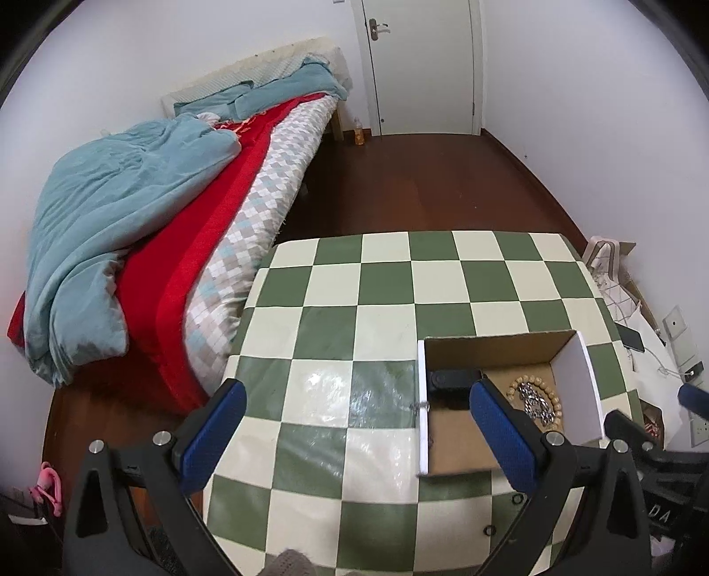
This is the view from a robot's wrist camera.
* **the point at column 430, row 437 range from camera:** 0.245 metres
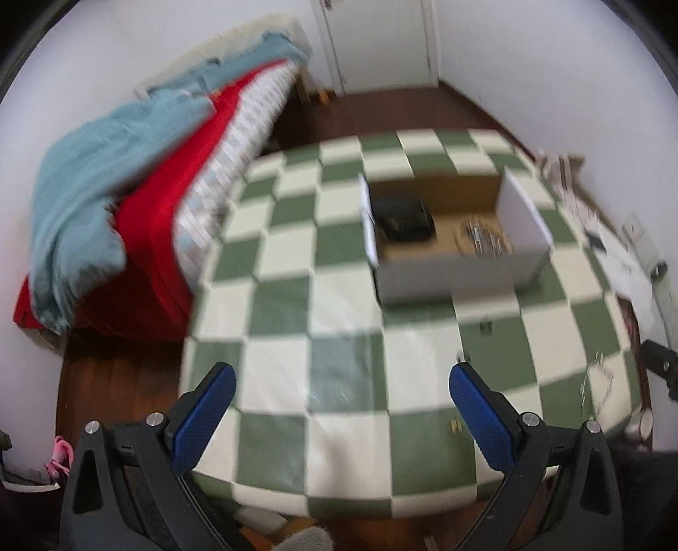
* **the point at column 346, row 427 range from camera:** 0.209 metres
